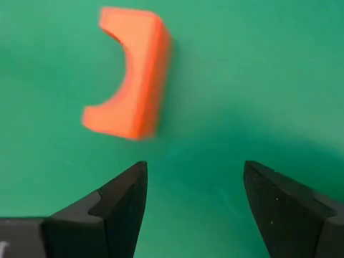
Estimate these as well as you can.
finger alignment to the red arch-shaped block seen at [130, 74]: left by 32 millimetres; up by 41 millimetres
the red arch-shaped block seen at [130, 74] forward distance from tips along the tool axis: 24 millimetres
